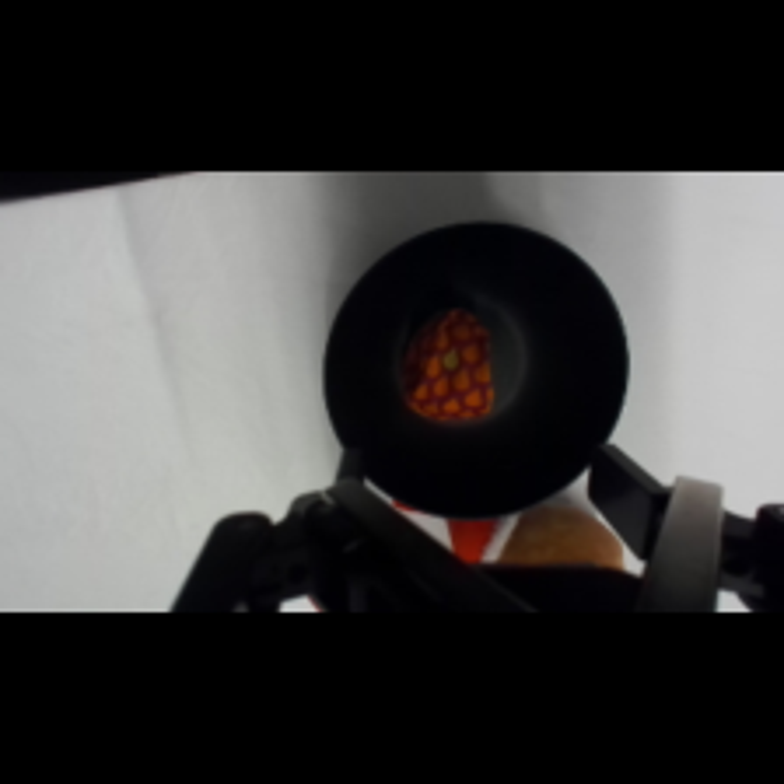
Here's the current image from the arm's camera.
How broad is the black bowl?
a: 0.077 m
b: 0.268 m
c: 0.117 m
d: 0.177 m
d

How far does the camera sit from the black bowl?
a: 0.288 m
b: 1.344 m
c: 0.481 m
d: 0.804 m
a

